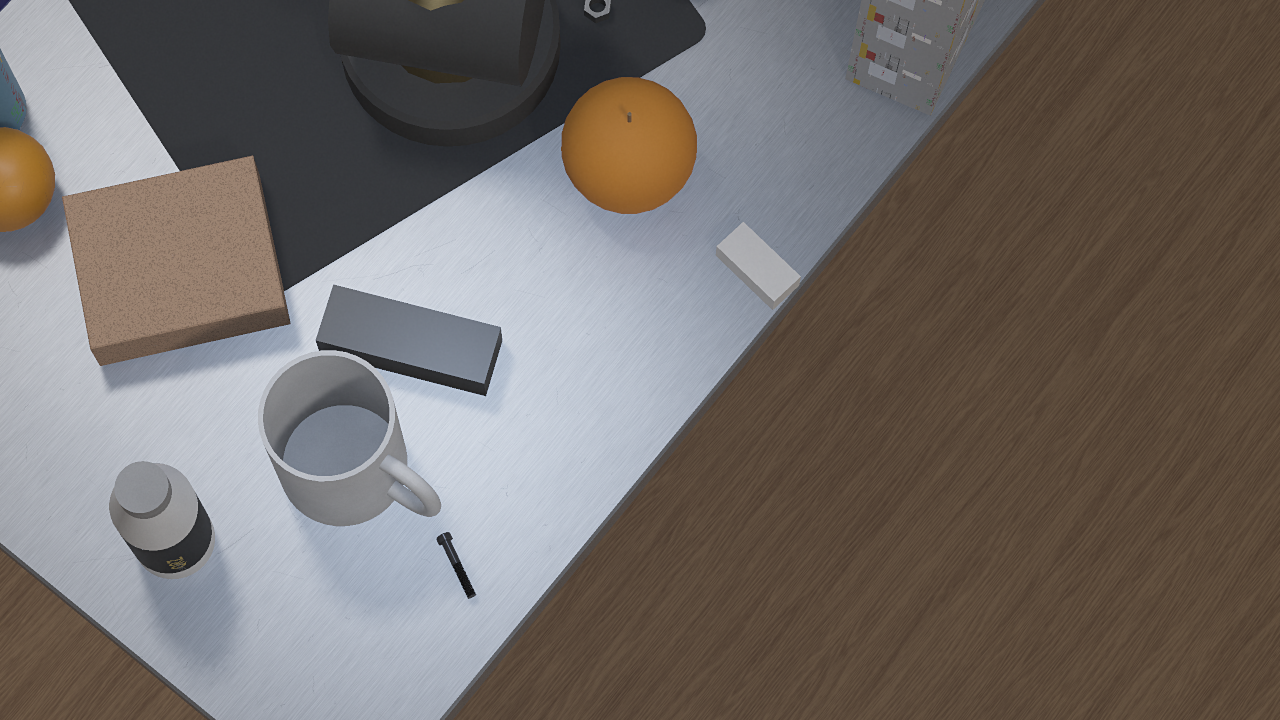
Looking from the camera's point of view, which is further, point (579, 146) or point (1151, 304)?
point (1151, 304)

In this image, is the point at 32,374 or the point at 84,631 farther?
the point at 84,631

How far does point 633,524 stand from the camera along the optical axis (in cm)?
252.8

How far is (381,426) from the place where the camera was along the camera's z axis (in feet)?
5.292

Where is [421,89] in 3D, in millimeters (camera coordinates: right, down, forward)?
(-135, -167, 1647)

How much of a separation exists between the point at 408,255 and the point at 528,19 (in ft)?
0.564

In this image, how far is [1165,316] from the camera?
8.526ft

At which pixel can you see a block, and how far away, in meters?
(411, 339), 1.607 meters

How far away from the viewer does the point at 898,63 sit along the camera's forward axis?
5.370ft

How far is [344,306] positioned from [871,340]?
1055 millimetres

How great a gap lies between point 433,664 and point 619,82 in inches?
14.49

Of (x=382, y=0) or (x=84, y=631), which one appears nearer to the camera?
(x=382, y=0)

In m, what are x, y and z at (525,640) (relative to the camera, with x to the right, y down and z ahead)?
(-0.107, 0.263, 2.492)

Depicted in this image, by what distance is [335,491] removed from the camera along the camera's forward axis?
4.995 ft

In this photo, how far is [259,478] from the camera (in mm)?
1606

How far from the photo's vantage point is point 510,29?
1558 millimetres

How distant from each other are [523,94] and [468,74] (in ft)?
0.182

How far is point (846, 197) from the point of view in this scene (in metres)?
1.667

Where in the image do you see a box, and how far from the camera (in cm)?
(175, 261), 161.1 cm
